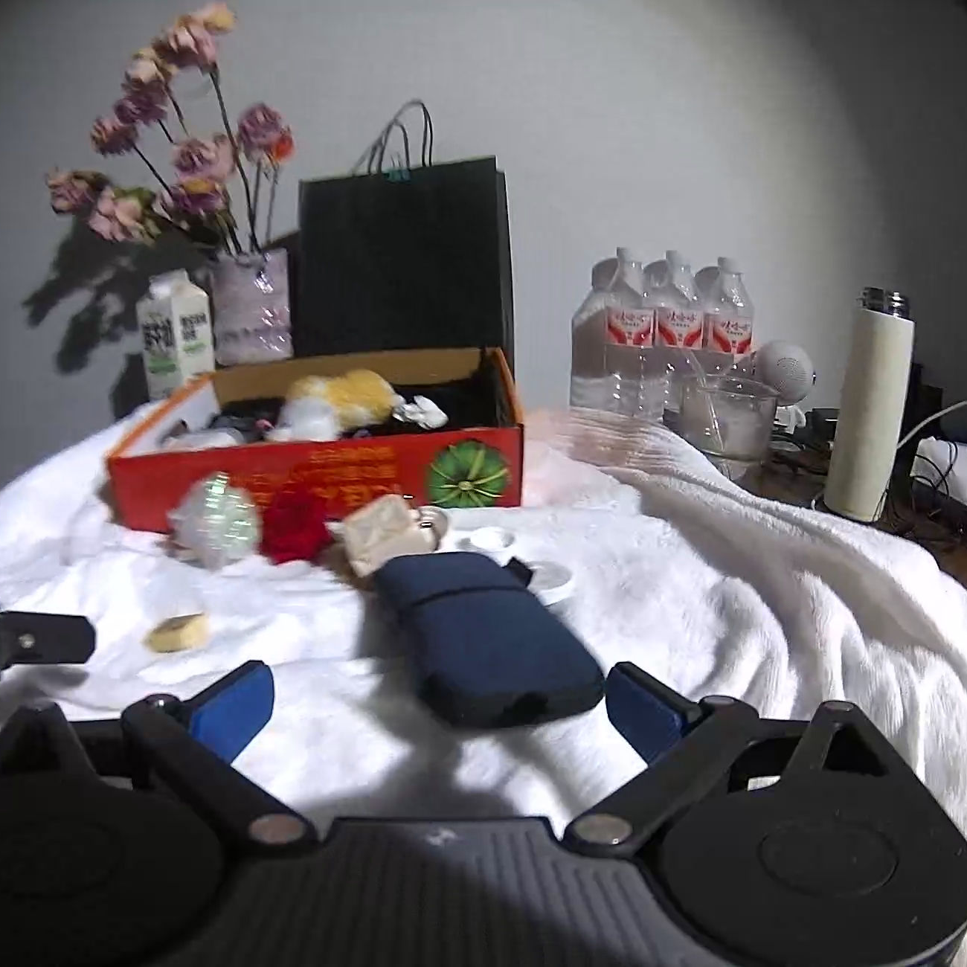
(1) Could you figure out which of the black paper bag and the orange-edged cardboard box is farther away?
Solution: The black paper bag is further away.
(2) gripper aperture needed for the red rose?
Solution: roughly 44 millimetres
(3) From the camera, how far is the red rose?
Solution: About 366 millimetres from the camera.
